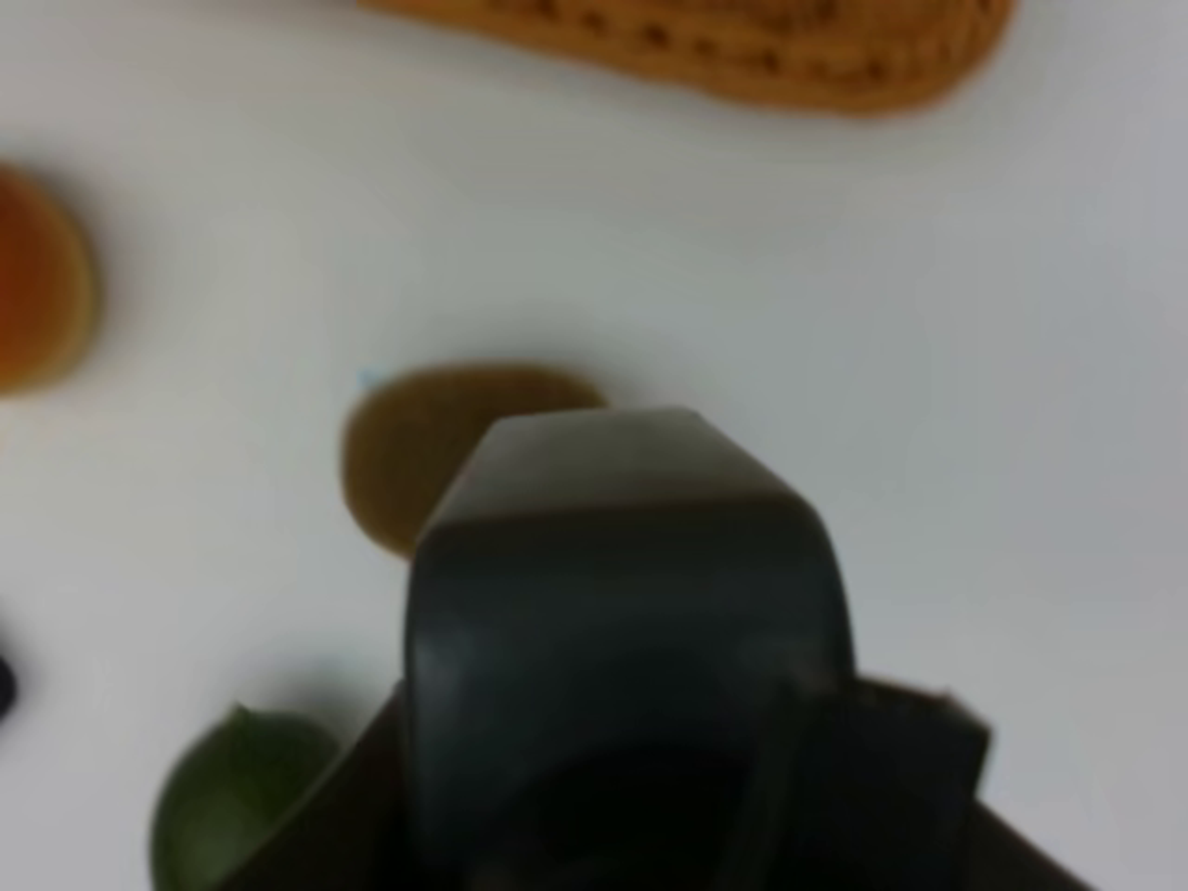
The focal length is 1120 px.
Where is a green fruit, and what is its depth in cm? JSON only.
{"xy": [245, 774], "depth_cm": 28.1}
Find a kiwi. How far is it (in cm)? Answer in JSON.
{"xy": [418, 427], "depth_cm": 28.8}
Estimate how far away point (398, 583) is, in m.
0.331
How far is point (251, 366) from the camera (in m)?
0.330
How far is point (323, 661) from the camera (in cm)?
33.3
